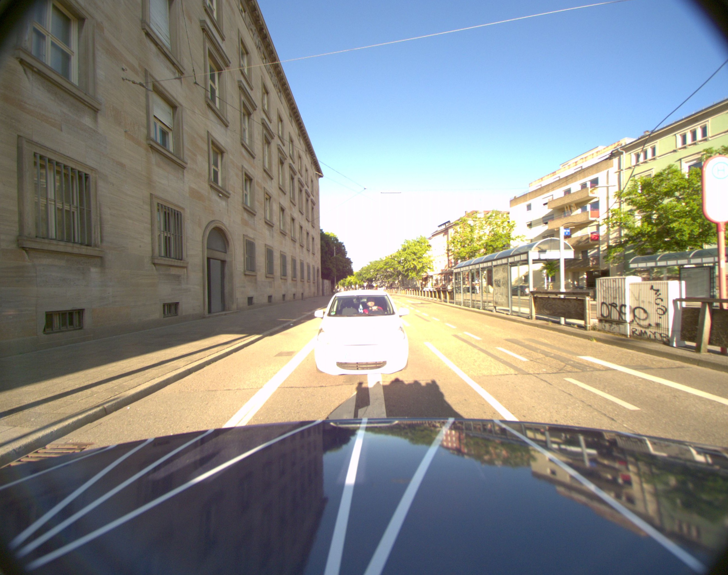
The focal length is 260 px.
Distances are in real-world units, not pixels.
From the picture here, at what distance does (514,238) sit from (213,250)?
41612 millimetres

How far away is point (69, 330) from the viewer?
21.7 feet

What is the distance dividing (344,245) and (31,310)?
57219 mm

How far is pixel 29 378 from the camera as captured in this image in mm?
4565

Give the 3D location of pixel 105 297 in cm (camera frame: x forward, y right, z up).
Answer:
(728, -742, -20)

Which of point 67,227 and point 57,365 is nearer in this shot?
point 57,365

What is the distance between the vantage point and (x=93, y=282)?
22.8 ft

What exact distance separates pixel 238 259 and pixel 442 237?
58.2 metres

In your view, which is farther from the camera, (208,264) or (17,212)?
(208,264)

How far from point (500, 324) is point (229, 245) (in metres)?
13.9

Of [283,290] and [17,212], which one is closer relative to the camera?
[17,212]

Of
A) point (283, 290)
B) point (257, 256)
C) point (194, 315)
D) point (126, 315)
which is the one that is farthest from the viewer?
point (283, 290)

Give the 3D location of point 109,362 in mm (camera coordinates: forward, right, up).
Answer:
(5606, -5601, -1569)

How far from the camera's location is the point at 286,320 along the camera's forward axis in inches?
501

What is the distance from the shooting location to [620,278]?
2828cm

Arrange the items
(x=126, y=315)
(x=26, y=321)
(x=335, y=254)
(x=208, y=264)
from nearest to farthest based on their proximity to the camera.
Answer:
(x=26, y=321) → (x=126, y=315) → (x=208, y=264) → (x=335, y=254)

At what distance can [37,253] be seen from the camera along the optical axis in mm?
5714

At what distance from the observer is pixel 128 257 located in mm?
8033

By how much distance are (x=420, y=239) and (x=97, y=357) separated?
218ft

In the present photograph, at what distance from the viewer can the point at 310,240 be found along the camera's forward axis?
33.8m

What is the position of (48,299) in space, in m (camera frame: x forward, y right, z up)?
(5.99, -7.42, -0.21)

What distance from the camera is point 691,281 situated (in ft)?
45.4

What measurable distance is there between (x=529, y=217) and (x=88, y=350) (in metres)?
47.9
